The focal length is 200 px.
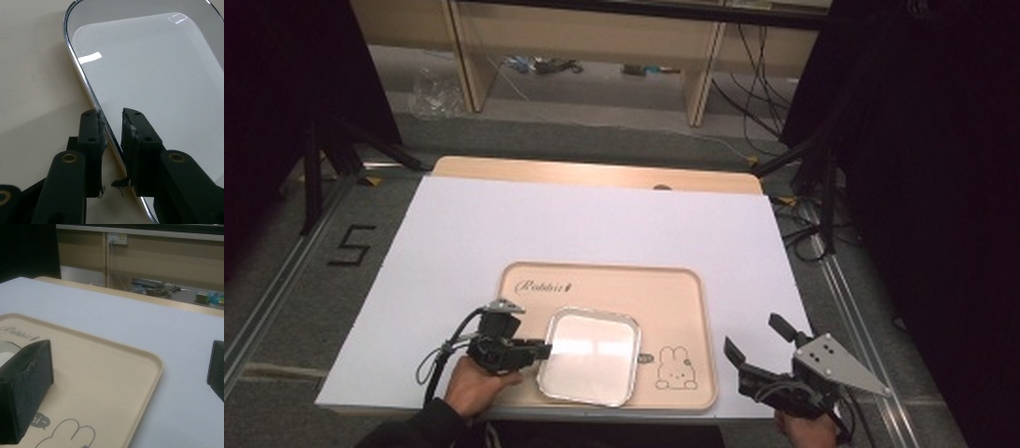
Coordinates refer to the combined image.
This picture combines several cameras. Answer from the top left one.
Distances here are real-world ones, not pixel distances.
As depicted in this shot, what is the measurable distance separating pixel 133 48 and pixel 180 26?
0.216ft

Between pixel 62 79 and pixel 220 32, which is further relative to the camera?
pixel 220 32

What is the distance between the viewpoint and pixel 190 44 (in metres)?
0.19

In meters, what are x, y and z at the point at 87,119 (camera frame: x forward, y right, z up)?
(0.085, -0.011, -0.003)

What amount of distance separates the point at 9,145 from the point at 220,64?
19.7 cm

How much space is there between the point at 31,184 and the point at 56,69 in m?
0.07

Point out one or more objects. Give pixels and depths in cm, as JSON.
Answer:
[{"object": "metal tray", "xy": [176, 93], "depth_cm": 16.7}]

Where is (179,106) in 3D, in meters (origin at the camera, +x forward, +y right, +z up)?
(0.163, 0.052, 0.004)

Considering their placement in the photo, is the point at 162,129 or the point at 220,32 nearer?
the point at 162,129

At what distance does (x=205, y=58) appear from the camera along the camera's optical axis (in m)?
0.20

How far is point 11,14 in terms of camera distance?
4.99 inches

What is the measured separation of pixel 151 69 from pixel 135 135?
0.10 m

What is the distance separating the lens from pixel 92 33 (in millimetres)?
144

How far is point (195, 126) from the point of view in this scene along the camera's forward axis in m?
0.16

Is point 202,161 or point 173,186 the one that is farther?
point 202,161

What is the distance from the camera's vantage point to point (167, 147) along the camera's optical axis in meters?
0.14

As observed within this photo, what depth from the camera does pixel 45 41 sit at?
13.1 cm

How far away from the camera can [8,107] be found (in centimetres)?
10.7
